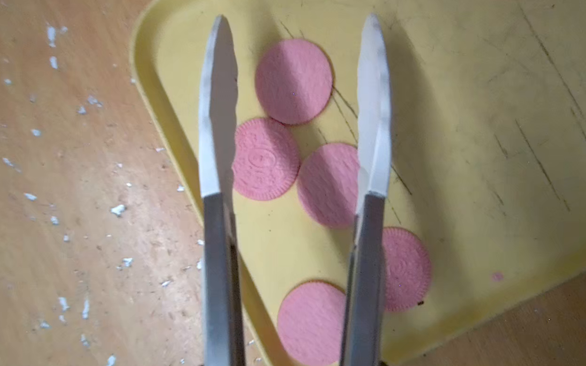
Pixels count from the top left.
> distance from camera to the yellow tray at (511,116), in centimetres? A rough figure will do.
Maybe 18 centimetres.
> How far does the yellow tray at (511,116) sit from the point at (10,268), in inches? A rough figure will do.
12 inches or so.
